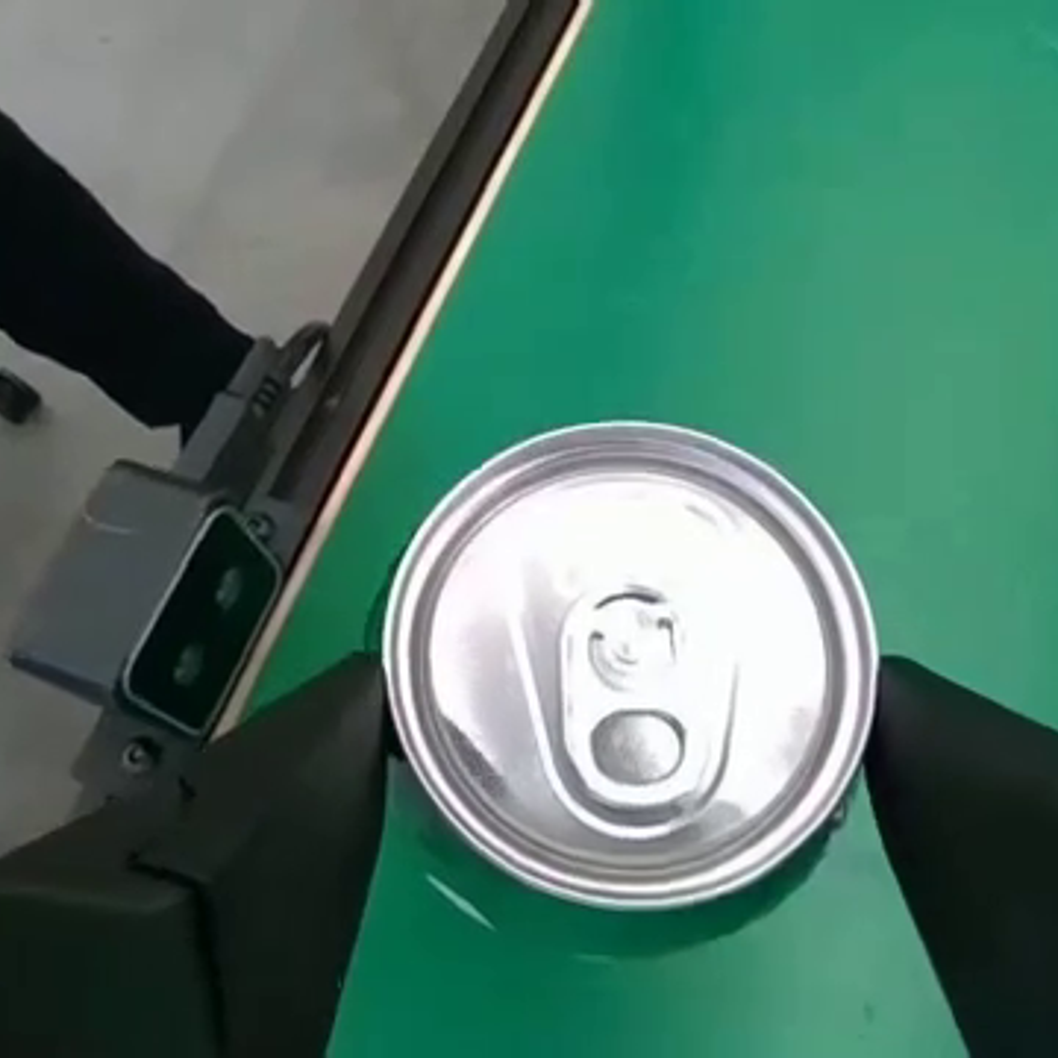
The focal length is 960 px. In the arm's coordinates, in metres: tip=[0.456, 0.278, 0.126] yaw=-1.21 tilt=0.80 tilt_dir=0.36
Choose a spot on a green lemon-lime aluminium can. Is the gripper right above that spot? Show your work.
Green lemon-lime aluminium can: at (630, 653)
Spot straight below the gripper: (635, 695)
Offset right in the image ≈ -0.002 m
Offset up in the image ≈ 0.002 m
Image right, in the arm's axes = (cos(yaw), sin(yaw)) = (cos(-1.21), sin(-1.21)) = (0.353, -0.936)
Image up, in the arm's axes = (-sin(yaw), cos(yaw)) = (0.936, 0.353)
Move = offset right × image right + offset up × image up = -0.002 × (0.353, -0.936) + 0.002 × (0.936, 0.353) = (0.001, 0.003) m
New position = tip + move = (0.456, 0.278) + (0.001, 0.003) = (0.457, 0.281) m
Distance to move = √(0.001² + 0.003²) = 0.003 m
Lined up (within 0.02 m)? 0.003 < 0.02, so yes
